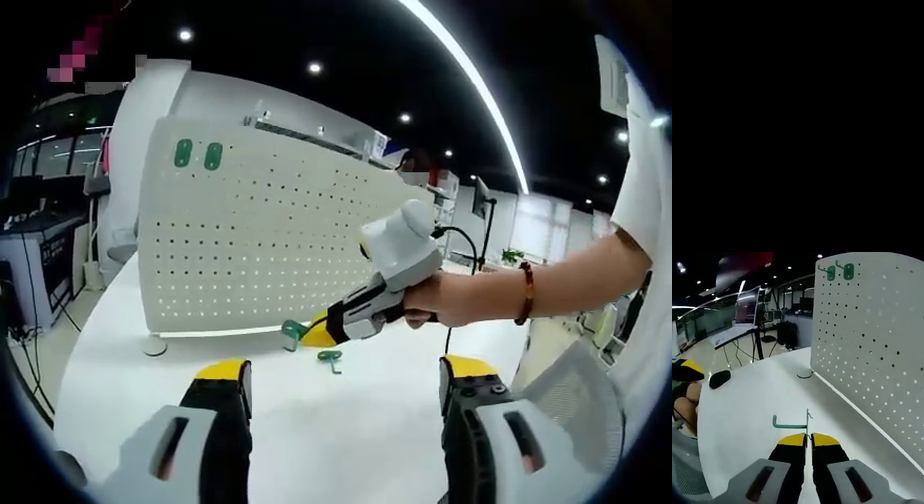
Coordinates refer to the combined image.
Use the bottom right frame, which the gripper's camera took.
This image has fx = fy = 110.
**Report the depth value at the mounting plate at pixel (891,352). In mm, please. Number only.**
135

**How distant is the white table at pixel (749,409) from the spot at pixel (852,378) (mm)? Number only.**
269

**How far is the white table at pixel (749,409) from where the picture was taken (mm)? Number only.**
262

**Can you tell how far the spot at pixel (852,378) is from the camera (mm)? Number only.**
238

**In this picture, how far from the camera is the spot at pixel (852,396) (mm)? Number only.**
254

